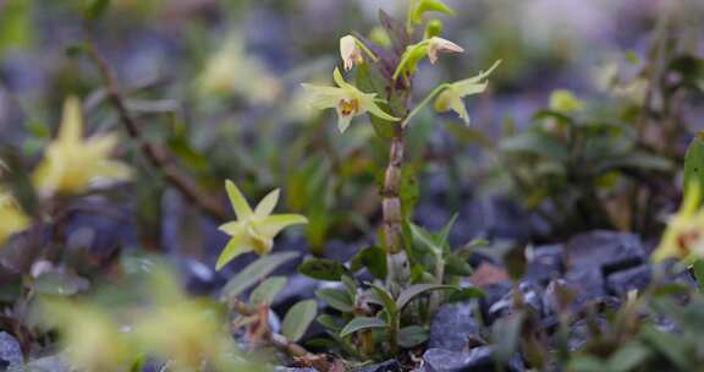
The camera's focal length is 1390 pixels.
Report the depth value at the green leaf at pixel (256, 273).
=> 408 mm, roughly.
How far should the jaws open to grab the flower stem at pixel (395, 215)?
=> Somewhere near 5 mm.
Can you estimate how wide the blurred flower in background at pixel (77, 157) actually is?
=> Best guess: 30 mm.
The small stone at pixel (605, 251) length?
=> It's 26 mm long.
For a two-finger grasp, how wide is the green leaf at pixel (256, 273)?
=> About 6 mm across.
